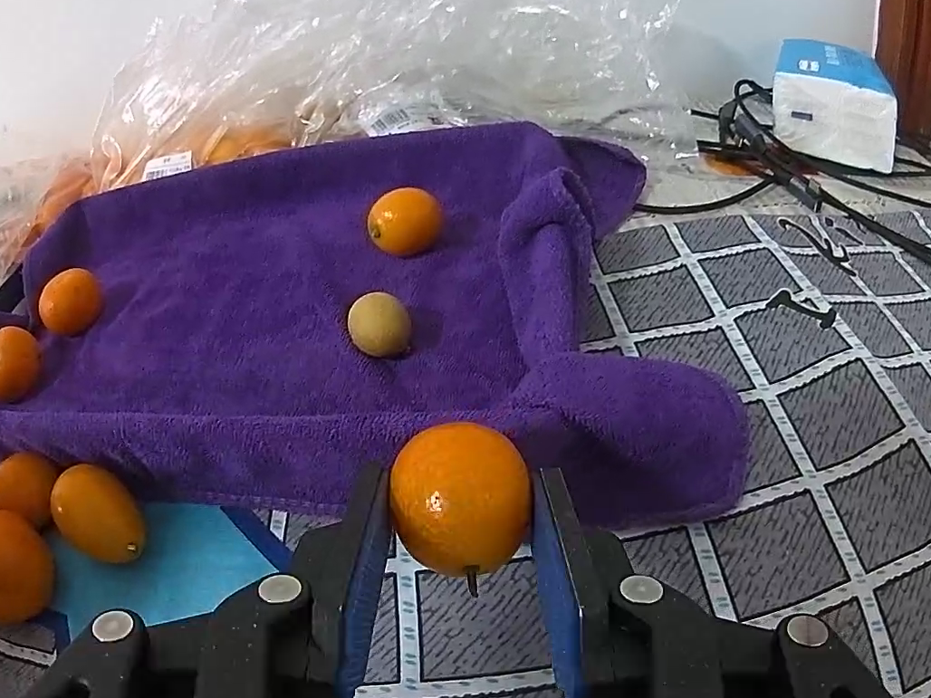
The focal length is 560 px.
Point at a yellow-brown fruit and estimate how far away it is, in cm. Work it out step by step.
Pixel: (379, 324)
Edge pixels: (379, 291), (379, 358)
Apparent size = 358 − 291 = 67 px
True size ≈ 2.5 cm
Distance from the camera = focal length × true size ÷ apparent size = 560 × 2.5 ÷ 67 = 20.9 cm
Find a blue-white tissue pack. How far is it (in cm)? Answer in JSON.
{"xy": [835, 107], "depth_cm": 27.6}
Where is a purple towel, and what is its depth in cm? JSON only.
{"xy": [233, 315], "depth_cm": 24.8}
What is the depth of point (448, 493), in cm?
10.2
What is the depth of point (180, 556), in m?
0.161
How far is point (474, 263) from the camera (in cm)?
24.8
